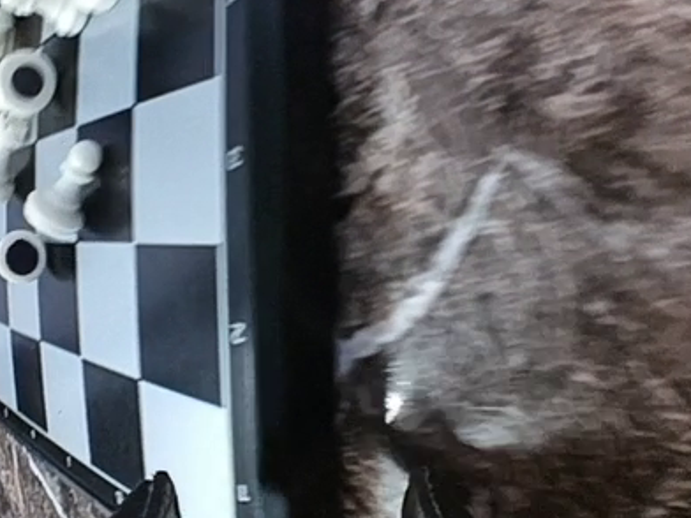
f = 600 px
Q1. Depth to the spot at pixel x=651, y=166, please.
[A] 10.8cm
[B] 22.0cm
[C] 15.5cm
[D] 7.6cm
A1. [D]

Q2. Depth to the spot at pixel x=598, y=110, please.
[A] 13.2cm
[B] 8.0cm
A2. [B]

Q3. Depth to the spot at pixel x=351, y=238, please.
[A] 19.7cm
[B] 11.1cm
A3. [B]

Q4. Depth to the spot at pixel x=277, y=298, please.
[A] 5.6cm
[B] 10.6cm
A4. [B]

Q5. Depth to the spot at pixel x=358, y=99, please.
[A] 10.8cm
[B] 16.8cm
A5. [A]

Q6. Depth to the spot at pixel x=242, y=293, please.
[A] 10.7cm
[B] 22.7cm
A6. [A]

